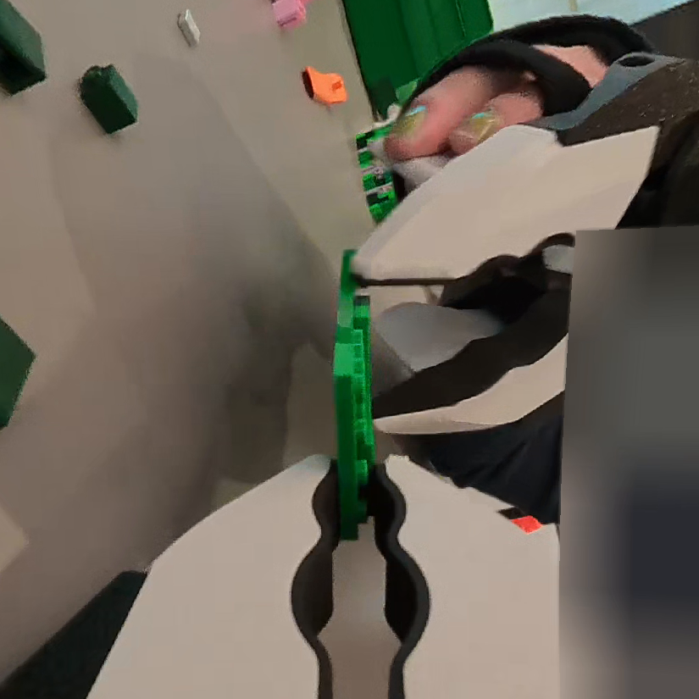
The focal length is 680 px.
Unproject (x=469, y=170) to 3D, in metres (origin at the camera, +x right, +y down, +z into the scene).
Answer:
(0.028, -0.038, 0.172)

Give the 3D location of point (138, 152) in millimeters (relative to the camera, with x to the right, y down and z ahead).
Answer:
(-53, -46, 193)

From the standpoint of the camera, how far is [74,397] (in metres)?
0.128

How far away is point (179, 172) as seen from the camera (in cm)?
21.5

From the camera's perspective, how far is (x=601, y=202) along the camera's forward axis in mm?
191

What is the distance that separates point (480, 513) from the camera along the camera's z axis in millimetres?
106

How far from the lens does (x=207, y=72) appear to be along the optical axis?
0.883ft

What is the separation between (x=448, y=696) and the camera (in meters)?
0.070

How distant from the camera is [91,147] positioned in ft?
0.552

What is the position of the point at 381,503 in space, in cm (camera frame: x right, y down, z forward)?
(0.6, 2.8, 11.7)

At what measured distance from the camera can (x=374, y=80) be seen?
29.35 inches

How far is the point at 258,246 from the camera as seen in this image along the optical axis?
0.872 ft
